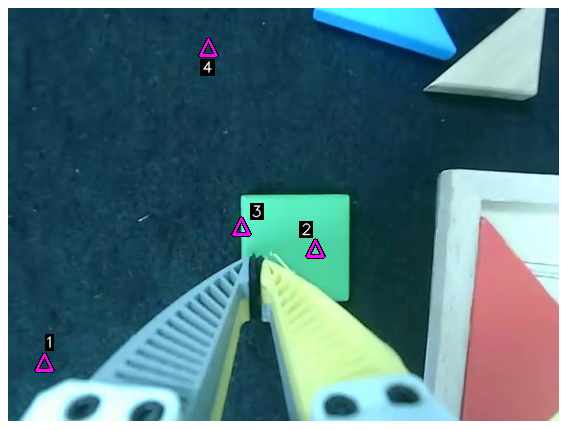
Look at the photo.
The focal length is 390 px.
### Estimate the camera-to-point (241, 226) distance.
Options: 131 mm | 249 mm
131 mm

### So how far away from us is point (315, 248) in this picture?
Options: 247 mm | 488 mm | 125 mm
125 mm

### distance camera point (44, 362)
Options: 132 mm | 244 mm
132 mm

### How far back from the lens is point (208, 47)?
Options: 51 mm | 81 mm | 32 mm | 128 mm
128 mm

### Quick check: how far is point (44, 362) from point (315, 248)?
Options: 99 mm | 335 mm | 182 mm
99 mm

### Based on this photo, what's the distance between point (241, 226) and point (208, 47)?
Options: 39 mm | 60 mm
60 mm

